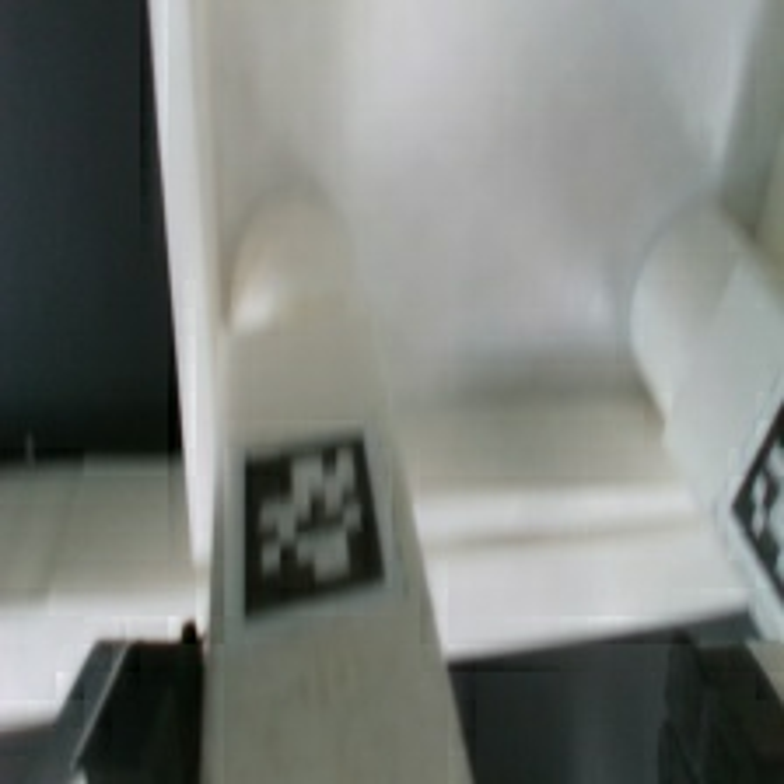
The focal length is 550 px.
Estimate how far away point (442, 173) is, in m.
0.15
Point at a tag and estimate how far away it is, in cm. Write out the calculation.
Location: (316, 512)
Opposite edges: (243, 532), (371, 514)
Size in the image = sqrt((371 - 243)^2 + (532 - 514)^2) = 129 px
Real size: about 2.0 cm
Depth = focal length * real size / size in the image = 550 * 2.0 / 129 = 8.5 cm
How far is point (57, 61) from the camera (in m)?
0.12
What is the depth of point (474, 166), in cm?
14.8
